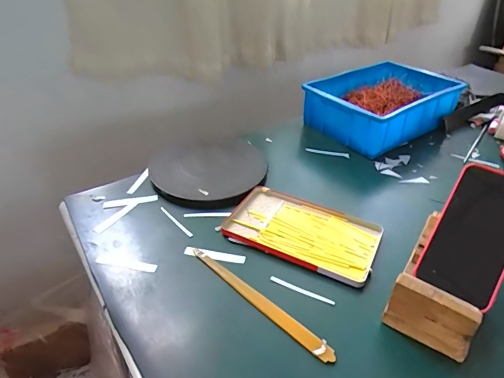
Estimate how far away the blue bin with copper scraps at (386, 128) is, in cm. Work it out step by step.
Edge pixels: (304, 124), (463, 81)
Physical size parallel to the image plane ≈ 33.9 cm
Size in the image = √((463 - 304)² + (124 - 81)²) = 165 px
Focal length ≈ 370 px
Depth = focal length × physical size / size in the image = 370 × 33.9 / 165 = 76.0 cm
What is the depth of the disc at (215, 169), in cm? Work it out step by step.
Edge pixels: (151, 183), (267, 167)
Physical size parallel to the image plane ≈ 20.1 cm
Size in the image = √((267 - 151)² + (183 - 167)²) = 117 px
Depth = focal length × physical size / size in the image = 370 × 20.1 / 117 = 63.6 cm
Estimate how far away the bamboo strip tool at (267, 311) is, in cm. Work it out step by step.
Edge pixels: (196, 248), (335, 361)
Physical size parallel to the image plane ≈ 20.8 cm
Size in the image = √((335 - 196)² + (361 - 248)²) = 179 px
Depth = focal length × physical size / size in the image = 370 × 20.8 / 179 = 43.0 cm
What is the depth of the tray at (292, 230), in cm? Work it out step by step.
Edge pixels: (235, 206), (374, 260)
Physical size parallel to the image plane ≈ 20.9 cm
Size in the image = √((374 - 235)² + (260 - 206)²) = 149 px
Depth = focal length × physical size / size in the image = 370 × 20.9 / 149 = 51.9 cm
